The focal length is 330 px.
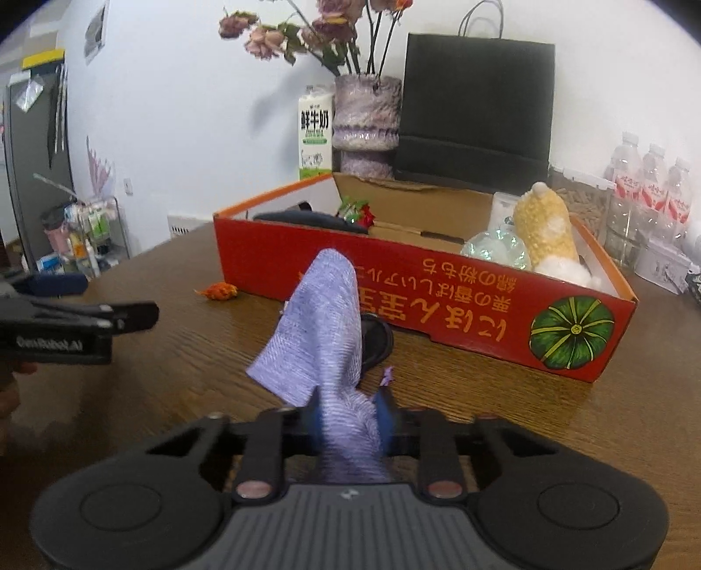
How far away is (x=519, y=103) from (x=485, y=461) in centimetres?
51.8

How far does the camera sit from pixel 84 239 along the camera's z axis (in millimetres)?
1235

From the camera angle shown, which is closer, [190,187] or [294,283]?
[294,283]

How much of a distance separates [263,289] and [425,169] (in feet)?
1.26

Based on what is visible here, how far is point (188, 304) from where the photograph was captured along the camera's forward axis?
0.27 meters

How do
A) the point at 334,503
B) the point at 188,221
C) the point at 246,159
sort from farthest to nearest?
the point at 188,221 → the point at 246,159 → the point at 334,503

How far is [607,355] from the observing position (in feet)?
0.57

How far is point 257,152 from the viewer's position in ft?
2.61

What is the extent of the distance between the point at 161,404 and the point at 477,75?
580 mm

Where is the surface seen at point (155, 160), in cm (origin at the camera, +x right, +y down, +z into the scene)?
(-79.0, -62.9, 103.2)

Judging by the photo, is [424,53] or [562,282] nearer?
[562,282]

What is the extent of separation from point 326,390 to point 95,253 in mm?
1894

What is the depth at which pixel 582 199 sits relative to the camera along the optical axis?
39.4 centimetres

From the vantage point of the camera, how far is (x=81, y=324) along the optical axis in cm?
10.8

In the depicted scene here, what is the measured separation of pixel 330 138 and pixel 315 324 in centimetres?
56.0

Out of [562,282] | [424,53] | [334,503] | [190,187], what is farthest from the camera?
[190,187]

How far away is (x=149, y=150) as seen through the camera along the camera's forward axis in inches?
40.36

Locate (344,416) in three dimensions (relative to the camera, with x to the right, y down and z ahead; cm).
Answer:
(-0.3, 3.7, 11.5)

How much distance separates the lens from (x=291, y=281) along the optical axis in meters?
0.25

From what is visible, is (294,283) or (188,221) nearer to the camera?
(294,283)

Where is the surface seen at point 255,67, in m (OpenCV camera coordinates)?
(-0.257, -0.668, 0.658)

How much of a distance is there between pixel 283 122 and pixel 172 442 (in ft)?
2.75

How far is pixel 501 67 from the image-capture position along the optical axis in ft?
1.17
